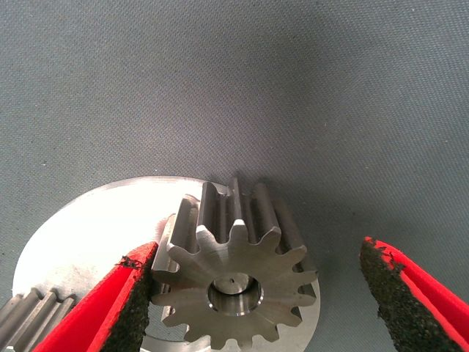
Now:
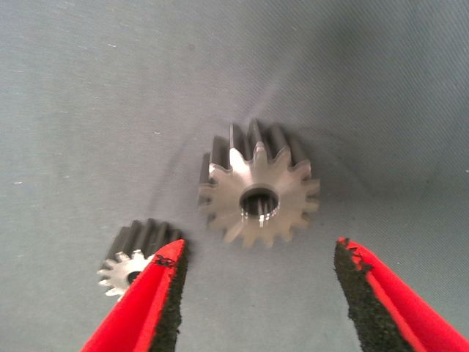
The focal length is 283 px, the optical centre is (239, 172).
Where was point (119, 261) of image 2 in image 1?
out of view
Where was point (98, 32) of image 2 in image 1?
out of view
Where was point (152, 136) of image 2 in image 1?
out of view
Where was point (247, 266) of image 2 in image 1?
out of view
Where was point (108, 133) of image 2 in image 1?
out of view
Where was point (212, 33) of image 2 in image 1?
out of view
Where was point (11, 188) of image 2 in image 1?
out of view
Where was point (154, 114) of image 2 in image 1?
out of view
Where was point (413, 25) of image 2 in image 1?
out of view
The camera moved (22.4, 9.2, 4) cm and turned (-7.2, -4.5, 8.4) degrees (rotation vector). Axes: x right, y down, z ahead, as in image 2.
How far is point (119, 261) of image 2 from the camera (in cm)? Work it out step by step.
In image 1: out of view, so can't triangulate
Depth: about 13.3 cm
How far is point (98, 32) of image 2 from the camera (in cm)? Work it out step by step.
In image 1: out of view, so can't triangulate
Depth: about 10.9 cm
